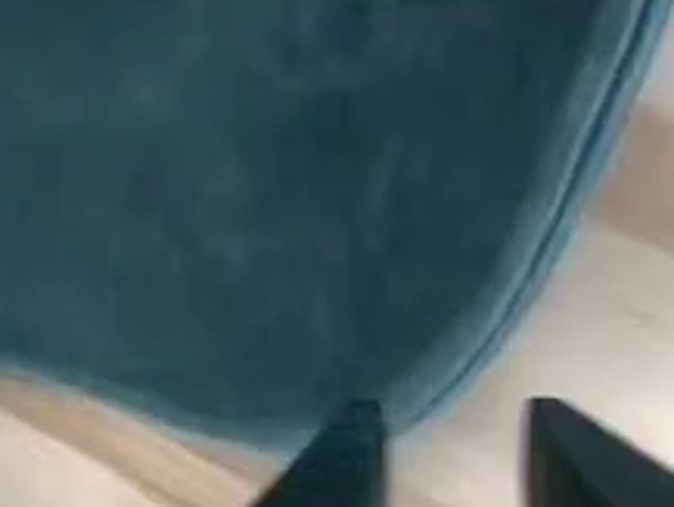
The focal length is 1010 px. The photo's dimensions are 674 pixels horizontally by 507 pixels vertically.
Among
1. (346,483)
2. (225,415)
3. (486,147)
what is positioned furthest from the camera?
(225,415)

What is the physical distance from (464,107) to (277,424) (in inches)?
2.39

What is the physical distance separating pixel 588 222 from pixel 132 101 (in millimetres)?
77

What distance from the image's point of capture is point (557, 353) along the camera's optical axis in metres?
0.160

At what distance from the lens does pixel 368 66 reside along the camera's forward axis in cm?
15.6

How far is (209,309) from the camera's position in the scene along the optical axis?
0.173 meters

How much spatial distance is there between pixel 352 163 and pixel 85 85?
1.89 inches

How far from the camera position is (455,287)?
15.6 centimetres

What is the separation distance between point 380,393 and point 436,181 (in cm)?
3.5

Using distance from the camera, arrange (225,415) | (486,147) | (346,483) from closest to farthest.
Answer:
(346,483) → (486,147) → (225,415)

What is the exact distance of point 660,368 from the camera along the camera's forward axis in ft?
0.510

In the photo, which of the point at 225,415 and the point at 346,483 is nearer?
the point at 346,483

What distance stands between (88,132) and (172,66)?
0.062ft

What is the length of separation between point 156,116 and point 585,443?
4.01 inches

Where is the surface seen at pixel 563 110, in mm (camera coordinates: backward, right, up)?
(-145, 33, 20)

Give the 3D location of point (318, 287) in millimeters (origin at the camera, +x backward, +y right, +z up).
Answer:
(-164, -3, -6)

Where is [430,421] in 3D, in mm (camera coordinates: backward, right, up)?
(-168, 16, -28)

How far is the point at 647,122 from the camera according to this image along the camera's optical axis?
0.491 feet

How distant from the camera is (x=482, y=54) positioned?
14.8cm

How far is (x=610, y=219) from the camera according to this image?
0.154m

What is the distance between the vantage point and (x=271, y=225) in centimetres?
16.6

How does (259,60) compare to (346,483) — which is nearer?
(346,483)
